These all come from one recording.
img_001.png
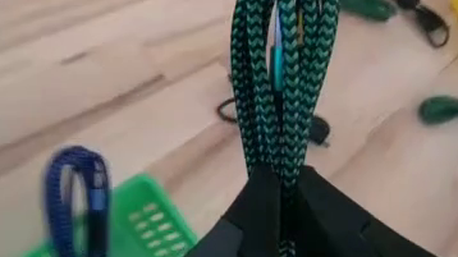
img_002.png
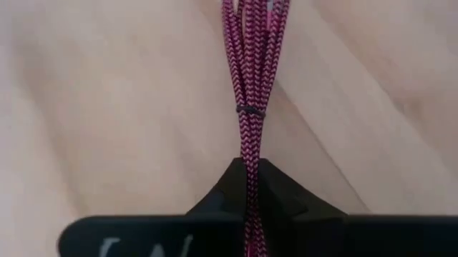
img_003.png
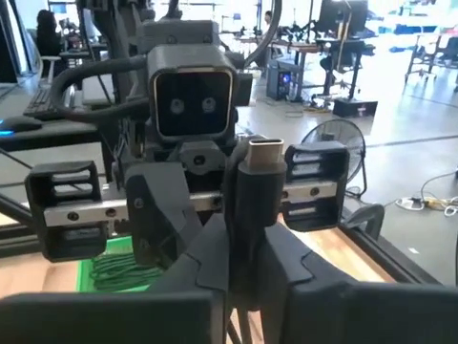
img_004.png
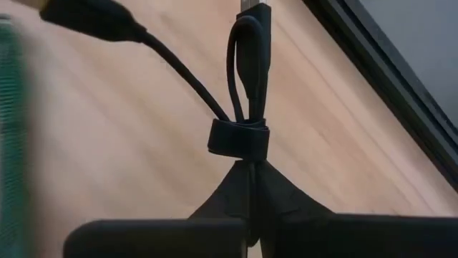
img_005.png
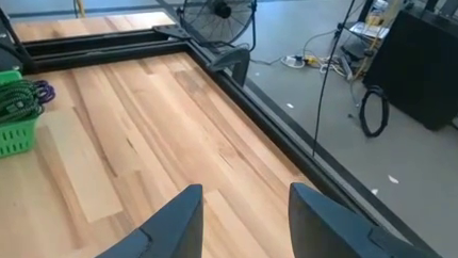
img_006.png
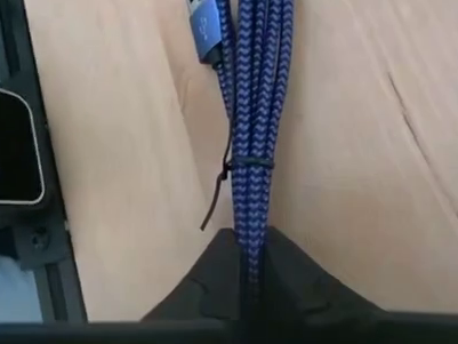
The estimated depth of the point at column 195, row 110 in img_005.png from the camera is 56.7 centimetres.
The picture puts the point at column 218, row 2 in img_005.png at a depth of 230.3 centimetres.
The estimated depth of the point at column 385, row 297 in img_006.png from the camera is 10.3 centimetres.
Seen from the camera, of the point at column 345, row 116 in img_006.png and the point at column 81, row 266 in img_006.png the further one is the point at column 81, row 266 in img_006.png.
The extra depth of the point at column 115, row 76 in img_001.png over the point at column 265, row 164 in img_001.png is 19.9 centimetres.
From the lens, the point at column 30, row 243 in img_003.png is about 50.9 centimetres away.
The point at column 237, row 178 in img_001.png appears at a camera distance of 31.9 centimetres.
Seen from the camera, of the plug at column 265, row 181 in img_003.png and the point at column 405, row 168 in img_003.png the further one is the point at column 405, row 168 in img_003.png.
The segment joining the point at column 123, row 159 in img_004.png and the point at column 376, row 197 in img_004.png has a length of 22.4 centimetres.
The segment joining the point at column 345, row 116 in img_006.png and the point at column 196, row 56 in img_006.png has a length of 5.4 centimetres.
